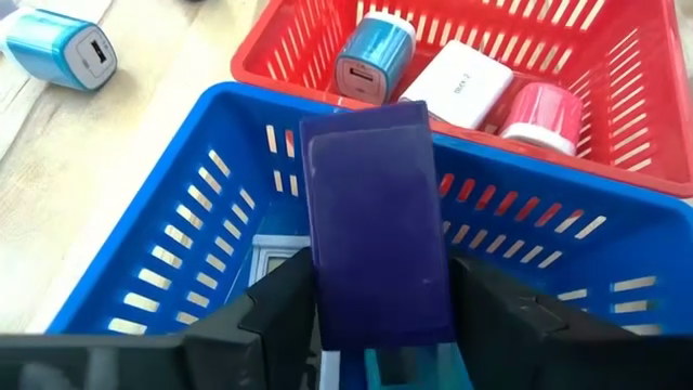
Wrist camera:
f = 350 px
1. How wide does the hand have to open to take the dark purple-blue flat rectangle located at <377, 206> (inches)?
1.3
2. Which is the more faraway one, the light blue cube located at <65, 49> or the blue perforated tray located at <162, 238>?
light blue cube
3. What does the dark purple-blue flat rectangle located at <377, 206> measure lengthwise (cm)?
6.1
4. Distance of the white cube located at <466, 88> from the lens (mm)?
156
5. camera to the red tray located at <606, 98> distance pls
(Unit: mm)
151
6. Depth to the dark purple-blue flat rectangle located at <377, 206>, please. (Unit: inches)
3.5
